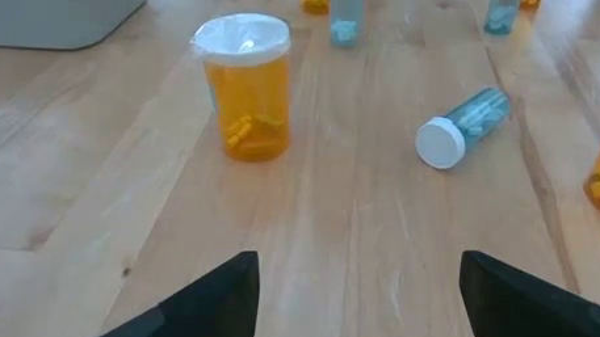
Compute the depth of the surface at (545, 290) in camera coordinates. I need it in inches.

3.0 inches

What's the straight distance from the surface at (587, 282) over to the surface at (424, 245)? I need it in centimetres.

6.9 centimetres

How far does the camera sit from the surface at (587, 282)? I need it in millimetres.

170 millimetres

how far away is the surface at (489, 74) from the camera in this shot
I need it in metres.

0.303 metres

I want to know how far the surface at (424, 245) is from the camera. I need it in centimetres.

18.9 centimetres

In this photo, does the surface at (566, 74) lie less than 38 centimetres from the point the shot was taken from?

Yep

